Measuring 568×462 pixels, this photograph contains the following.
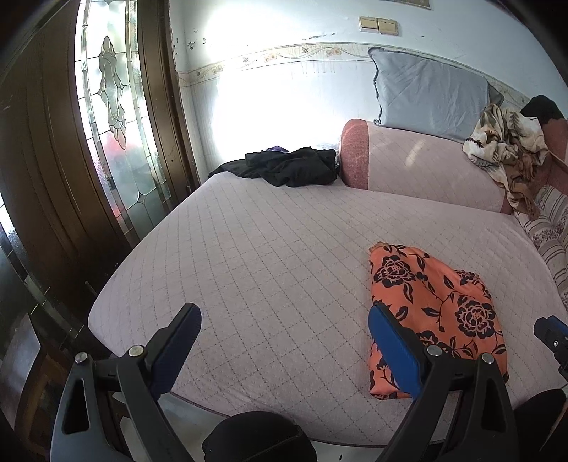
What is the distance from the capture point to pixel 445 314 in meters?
0.24

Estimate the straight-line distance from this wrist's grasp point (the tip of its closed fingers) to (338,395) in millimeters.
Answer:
199

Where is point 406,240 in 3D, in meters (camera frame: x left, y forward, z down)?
(-0.291, 0.458, -0.010)

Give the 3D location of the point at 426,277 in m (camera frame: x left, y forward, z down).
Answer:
(-0.233, 0.298, 0.053)

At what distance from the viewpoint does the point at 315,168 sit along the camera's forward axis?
0.66 m

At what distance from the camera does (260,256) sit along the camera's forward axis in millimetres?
450

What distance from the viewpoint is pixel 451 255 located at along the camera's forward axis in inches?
15.77

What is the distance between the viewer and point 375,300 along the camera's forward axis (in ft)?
0.99

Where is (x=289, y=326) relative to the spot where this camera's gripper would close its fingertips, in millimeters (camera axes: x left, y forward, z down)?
(-10, 184, 89)

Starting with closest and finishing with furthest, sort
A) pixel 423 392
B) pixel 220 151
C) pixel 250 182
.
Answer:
pixel 423 392 → pixel 250 182 → pixel 220 151

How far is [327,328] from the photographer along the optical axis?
12.01 inches

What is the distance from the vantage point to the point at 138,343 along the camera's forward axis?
0.966 feet

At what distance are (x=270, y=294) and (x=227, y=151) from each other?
3.269 ft

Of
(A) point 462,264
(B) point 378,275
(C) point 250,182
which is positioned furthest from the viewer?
(C) point 250,182

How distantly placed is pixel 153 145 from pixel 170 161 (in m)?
0.15

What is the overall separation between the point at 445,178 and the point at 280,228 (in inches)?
24.07

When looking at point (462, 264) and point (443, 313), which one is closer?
point (443, 313)

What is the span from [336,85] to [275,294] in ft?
2.94

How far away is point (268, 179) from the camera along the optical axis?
712mm

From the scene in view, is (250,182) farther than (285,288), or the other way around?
(250,182)

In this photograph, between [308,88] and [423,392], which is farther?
[308,88]

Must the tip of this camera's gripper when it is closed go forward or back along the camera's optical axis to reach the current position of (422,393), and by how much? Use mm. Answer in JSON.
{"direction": "back", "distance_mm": 85}

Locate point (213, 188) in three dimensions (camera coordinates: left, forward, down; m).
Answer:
(0.247, 0.735, -0.197)

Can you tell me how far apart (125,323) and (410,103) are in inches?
42.72

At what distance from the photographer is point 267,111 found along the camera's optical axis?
0.91 meters

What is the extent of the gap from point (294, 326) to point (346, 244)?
0.742ft

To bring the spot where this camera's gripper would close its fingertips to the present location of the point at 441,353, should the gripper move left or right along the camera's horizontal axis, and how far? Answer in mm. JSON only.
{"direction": "right", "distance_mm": 62}
